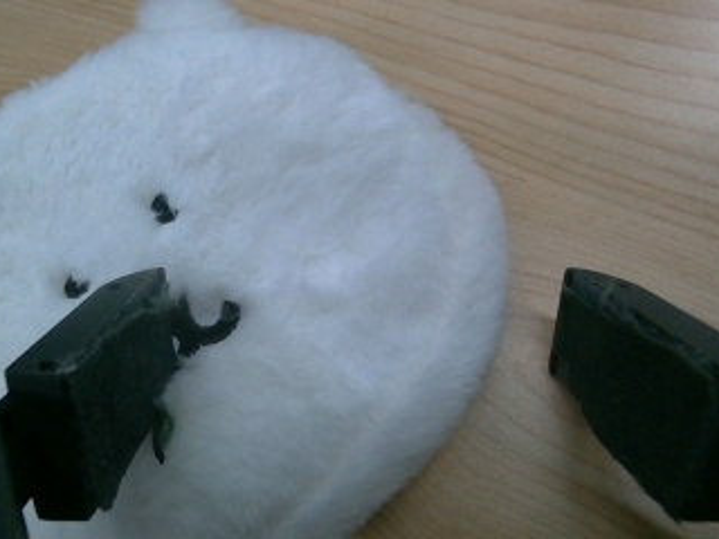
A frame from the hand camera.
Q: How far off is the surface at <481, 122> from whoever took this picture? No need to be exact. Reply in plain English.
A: The camera is separated from the surface at <481, 122> by 14 centimetres.
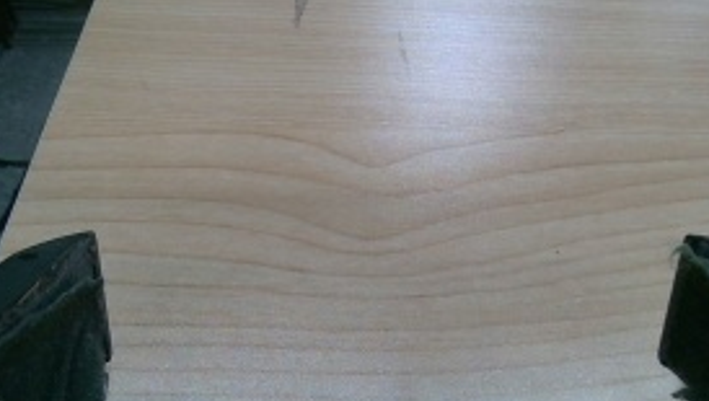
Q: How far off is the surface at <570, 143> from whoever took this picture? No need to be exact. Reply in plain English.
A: The camera is separated from the surface at <570, 143> by 17 centimetres.
